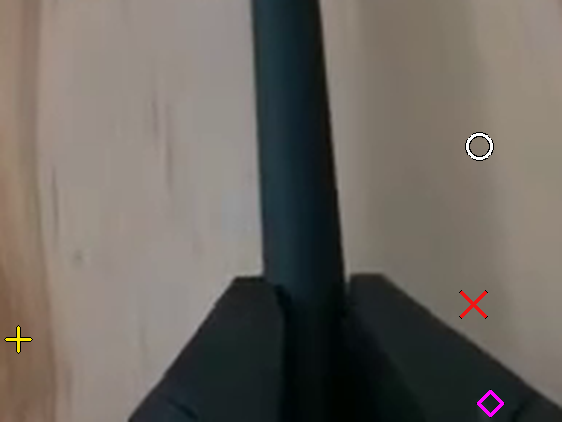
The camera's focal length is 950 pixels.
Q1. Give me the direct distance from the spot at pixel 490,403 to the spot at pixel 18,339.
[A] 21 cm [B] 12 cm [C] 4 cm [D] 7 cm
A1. [D]

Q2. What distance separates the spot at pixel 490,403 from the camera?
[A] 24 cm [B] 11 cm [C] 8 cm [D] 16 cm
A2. [C]

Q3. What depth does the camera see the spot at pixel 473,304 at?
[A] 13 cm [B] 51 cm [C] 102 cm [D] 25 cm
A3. [A]

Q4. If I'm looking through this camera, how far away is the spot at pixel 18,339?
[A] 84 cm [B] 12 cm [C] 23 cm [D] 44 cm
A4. [B]

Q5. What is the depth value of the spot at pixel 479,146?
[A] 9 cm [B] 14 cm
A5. [B]

